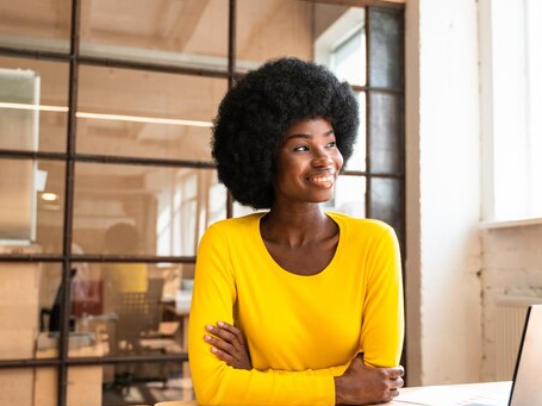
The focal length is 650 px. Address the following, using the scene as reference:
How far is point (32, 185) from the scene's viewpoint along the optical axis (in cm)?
273

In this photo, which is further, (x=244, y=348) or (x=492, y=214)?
(x=492, y=214)

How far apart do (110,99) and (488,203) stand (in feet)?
6.13

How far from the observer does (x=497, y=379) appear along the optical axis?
3.05 metres

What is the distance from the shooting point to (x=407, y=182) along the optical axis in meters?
3.23

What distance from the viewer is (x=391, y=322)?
1.59 m

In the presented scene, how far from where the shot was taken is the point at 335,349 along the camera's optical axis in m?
1.64

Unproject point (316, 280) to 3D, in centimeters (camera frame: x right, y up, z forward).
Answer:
(12, -20, 164)

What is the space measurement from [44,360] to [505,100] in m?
2.45

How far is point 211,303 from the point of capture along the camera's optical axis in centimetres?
157

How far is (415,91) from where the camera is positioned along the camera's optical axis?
10.6 ft

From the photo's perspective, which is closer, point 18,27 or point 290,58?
point 290,58

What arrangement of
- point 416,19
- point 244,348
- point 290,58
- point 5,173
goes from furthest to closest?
point 416,19
point 5,173
point 290,58
point 244,348

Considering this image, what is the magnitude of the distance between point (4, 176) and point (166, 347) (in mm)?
979

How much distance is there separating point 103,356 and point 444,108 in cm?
199

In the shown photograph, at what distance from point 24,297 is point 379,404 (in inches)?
72.7

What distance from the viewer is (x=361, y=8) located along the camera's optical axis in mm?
3302

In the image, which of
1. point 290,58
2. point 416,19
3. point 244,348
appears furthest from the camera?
point 416,19

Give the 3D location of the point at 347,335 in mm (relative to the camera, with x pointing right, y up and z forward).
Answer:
(193, -335, 1623)

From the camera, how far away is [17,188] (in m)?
2.70

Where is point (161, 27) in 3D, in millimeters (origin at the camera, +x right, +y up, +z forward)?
(-493, 789, 2962)

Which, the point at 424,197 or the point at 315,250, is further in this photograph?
the point at 424,197

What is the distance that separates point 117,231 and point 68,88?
0.64 meters
